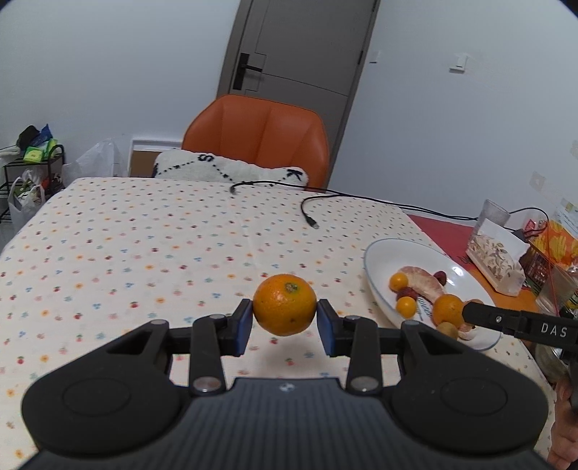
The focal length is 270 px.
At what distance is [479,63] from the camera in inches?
27.84

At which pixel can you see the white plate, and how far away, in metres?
[375, 260], 0.326 metres

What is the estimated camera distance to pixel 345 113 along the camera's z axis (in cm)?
168.0

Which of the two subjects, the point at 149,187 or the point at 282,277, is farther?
the point at 149,187

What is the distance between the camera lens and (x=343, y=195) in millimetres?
601

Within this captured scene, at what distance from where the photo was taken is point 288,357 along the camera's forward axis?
21.0 centimetres

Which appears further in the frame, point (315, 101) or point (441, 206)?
point (315, 101)

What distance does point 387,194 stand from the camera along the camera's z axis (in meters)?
1.347

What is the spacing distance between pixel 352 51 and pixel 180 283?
6.038ft

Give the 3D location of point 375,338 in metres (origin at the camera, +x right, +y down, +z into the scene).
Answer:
(0.030, 0.033, 0.085)

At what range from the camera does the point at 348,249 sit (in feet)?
1.273

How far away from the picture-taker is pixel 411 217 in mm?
616

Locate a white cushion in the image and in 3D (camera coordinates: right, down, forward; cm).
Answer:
[231, 167], at (-16.5, -22.0, 77.2)

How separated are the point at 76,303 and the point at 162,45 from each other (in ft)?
5.280

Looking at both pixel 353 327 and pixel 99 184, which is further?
pixel 99 184

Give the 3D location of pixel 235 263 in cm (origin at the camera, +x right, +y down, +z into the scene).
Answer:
(-5.8, 2.5, 30.2)

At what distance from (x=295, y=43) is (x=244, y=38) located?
12.52 inches

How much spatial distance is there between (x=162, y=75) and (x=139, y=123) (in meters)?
0.329

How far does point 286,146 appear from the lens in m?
0.847

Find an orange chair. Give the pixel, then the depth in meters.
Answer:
[260,133], 0.858 meters
